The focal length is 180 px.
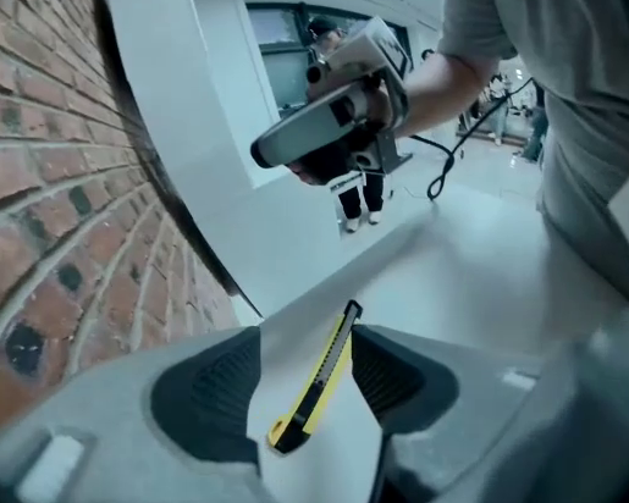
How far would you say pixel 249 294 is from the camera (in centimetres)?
83.1

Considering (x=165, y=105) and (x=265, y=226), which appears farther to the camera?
(x=265, y=226)

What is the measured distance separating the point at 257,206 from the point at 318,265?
0.470 metres

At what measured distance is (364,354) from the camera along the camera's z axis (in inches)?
3.13

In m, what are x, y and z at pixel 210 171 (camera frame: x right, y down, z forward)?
(-0.336, -0.258, 0.517)

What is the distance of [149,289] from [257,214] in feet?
1.636

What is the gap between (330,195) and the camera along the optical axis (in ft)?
2.717

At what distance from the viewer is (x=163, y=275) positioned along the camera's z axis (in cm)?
29.3

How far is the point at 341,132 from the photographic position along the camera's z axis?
0.455 ft

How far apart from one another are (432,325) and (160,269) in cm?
44.5

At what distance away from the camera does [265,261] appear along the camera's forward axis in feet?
2.611

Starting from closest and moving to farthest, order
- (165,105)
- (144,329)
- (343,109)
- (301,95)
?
(343,109)
(144,329)
(165,105)
(301,95)

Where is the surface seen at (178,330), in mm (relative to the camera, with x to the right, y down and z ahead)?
(-216, 130, 245)

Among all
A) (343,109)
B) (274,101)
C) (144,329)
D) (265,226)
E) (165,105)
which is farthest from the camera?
(274,101)

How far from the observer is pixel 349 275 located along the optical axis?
259 millimetres

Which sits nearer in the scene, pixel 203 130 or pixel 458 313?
pixel 458 313

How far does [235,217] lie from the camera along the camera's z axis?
2.081 ft

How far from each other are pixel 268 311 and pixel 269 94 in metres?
1.952

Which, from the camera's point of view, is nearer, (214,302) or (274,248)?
(214,302)

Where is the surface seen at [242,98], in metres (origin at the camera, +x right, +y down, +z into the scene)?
(-0.657, -1.411, 1.312)

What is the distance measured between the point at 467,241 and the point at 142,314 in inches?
18.67

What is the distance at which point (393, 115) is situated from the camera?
148mm

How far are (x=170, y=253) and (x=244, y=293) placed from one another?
1.535 feet
